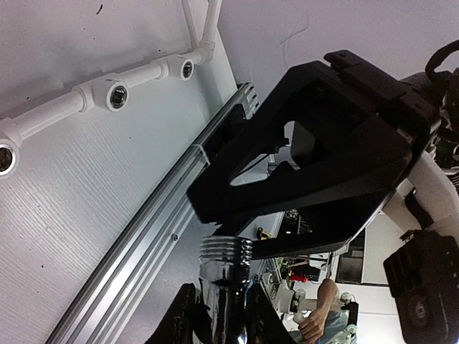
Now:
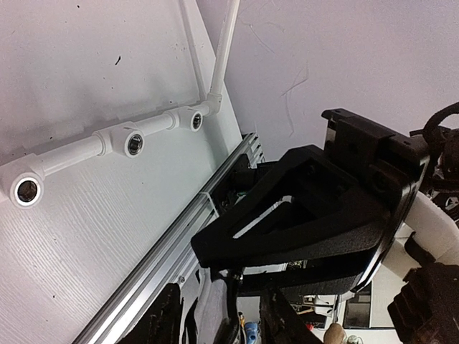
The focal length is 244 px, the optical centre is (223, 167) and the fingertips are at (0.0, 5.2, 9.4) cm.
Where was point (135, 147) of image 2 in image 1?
[118, 100]
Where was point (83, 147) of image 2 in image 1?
[62, 105]
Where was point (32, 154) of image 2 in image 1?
[7, 118]
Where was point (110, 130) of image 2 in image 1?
[91, 84]
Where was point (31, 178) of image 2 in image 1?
[4, 145]
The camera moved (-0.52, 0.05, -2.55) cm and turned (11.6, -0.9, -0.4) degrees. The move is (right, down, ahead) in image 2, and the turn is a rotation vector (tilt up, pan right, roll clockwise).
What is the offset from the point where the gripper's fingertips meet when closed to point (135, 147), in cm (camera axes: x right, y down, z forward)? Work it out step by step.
Same point in image 1: (118, 100)
Lens distortion: too large to triangulate
Depth ~ 30.3 cm
Right of the camera ~ -11.5 cm
Down from the camera ~ -2.6 cm
Offset = (right, down, depth) - fingertips = (-11.5, -2.6, 30.3) - (0.0, 5.2, 9.4) = (-11.5, -7.8, 20.9) cm
Between the fingers? no
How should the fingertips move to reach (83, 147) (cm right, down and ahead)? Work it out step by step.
Same point in image 1: (62, 105)
Lens distortion: too large to triangulate
Depth ~ 26.8 cm
Right of the camera ~ -17.3 cm
Down from the camera ~ -2.4 cm
Offset = (right, down, depth) - fingertips = (-17.3, -2.4, 26.8) - (0.0, 5.2, 9.4) = (-17.3, -7.6, 17.4) cm
Between the fingers? no
